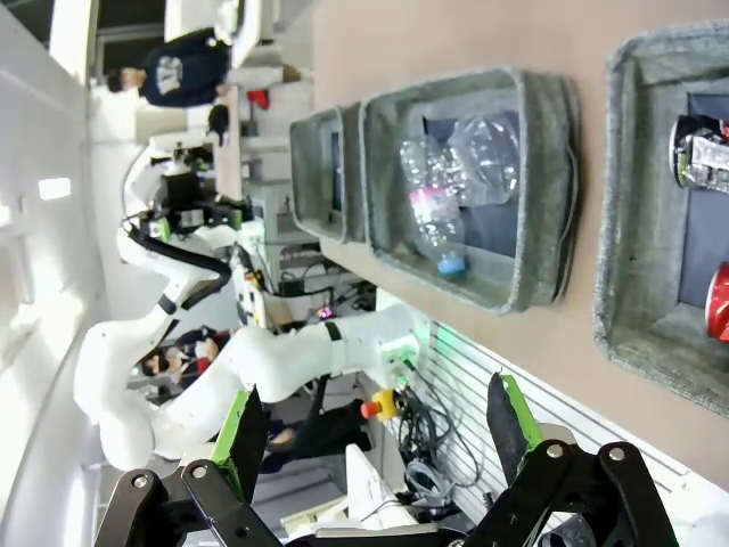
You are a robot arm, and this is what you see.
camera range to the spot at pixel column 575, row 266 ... 35.6 cm.
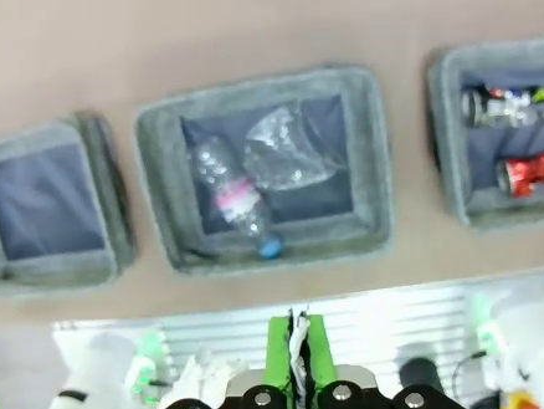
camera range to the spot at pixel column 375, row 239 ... 55.7 cm.
